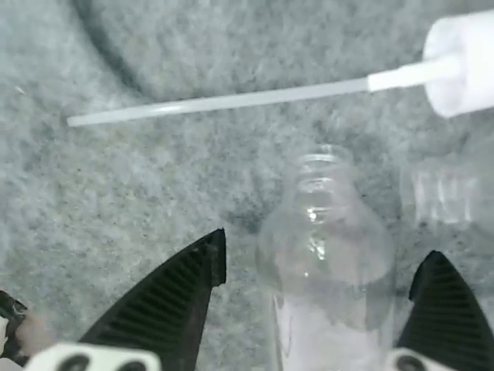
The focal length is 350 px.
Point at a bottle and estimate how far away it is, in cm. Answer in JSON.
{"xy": [325, 254], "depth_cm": 11.7}
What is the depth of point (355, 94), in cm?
10.3
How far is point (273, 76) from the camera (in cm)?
10.2
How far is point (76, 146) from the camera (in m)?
0.115
